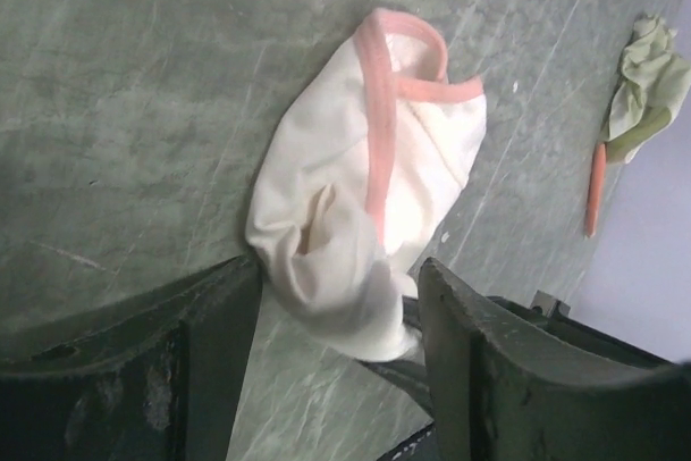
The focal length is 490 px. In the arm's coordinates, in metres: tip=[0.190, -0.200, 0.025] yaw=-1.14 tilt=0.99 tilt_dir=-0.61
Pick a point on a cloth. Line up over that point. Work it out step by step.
Cloth: pixel (362, 179)
Where the gripper would land: (332, 263)
Error right in the image ≈ 0.022 m
Error up in the image ≈ 0.020 m
Image right, in the arm's axes = (cos(yaw), sin(yaw)) = (cos(-1.14), sin(-1.14)) = (0.418, -0.909)
Image up, in the arm's axes = (-sin(yaw), cos(yaw)) = (0.909, 0.418)
Move = error right × image right + error up × image up = 0.022 × (0.418, -0.909) + 0.020 × (0.909, 0.418) = (0.027, -0.012) m
New position = tip + move = (0.190, -0.200) + (0.027, -0.012) = (0.217, -0.212) m
Distance to move = √(0.027² + (-0.012)²) = 0.030 m
Lined up already (within 0.02 m)? 0.030 ≥ 0.02, so no
